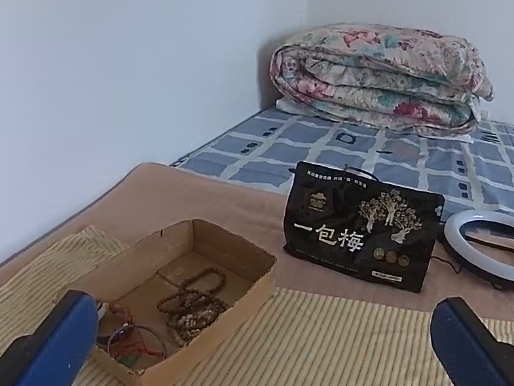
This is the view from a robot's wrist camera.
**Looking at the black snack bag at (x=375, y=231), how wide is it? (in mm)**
Roughly 152 mm

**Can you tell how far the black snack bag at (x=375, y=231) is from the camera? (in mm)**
Roughly 579 mm

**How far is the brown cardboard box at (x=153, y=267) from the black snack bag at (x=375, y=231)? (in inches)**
Roughly 13.1 in

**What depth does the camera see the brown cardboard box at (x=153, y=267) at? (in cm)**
Roughly 57.1 cm

